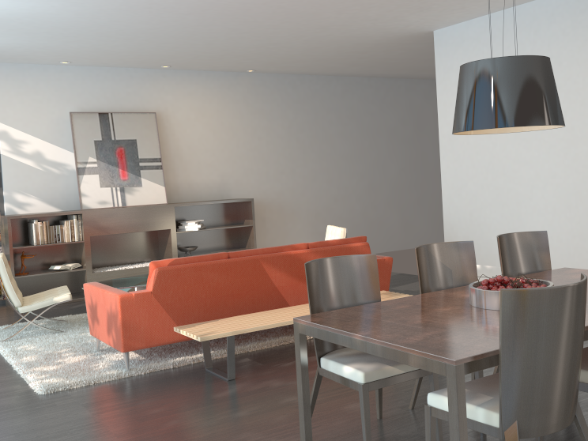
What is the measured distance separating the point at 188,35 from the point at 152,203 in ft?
9.13

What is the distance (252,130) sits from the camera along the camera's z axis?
11.2 meters

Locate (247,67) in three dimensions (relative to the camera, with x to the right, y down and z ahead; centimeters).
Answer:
(-70, -233, 1064)

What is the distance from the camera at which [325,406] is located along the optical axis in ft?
14.3

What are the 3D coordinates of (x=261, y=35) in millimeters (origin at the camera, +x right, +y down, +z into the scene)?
(-392, -2210, 8360)

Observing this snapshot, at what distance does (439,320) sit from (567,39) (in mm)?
4757

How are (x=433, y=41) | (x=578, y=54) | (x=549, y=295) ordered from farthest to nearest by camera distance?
(x=433, y=41) → (x=578, y=54) → (x=549, y=295)

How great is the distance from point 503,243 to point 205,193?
680cm

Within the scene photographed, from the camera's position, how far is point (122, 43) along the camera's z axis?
844 cm

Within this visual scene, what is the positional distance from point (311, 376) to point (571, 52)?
427 cm

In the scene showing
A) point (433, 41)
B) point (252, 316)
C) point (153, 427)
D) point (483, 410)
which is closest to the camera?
point (483, 410)

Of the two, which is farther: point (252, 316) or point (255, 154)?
point (255, 154)

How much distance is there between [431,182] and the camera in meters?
13.2

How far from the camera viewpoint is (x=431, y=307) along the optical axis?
3.62 metres

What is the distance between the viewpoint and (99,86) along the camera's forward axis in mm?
9955

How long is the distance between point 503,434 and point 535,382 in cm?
24

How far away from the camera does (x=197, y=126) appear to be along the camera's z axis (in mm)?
10712

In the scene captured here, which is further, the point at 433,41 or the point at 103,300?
the point at 433,41

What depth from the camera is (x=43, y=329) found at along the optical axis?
7291 millimetres

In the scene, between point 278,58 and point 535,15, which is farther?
point 278,58

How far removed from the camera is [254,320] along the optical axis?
5383 millimetres

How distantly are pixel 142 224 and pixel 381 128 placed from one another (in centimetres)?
495

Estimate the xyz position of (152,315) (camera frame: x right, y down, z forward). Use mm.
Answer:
(-1076, 722, 5413)
